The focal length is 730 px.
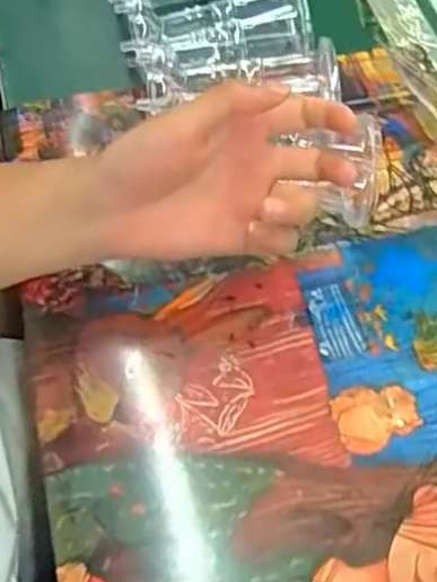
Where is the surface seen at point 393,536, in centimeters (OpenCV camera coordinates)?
(9.2, 12.7, 40.5)

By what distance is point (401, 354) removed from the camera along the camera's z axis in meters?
0.448

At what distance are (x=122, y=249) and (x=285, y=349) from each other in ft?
0.409

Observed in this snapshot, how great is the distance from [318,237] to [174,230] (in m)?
0.139

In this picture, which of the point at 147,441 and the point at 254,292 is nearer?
the point at 147,441

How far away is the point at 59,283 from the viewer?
0.445 m

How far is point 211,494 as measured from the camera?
40.6 cm

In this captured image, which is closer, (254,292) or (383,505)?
(383,505)

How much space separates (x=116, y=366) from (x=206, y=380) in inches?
2.02

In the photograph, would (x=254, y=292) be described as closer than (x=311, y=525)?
No

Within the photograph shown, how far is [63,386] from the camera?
42.6 centimetres

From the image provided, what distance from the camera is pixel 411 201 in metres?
0.493

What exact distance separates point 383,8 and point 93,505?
1.433ft

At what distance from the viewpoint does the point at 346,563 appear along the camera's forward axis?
0.399 meters

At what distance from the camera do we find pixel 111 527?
39.7 centimetres

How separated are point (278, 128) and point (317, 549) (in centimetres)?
21.8

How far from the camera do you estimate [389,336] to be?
45.1 cm

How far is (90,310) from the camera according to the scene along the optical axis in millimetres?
441

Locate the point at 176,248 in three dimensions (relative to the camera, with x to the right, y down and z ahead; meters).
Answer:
(-0.021, -0.022, 0.374)

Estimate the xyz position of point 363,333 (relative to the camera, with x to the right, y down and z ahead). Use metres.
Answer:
(0.088, 0.025, 0.451)

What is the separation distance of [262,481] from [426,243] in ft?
0.619
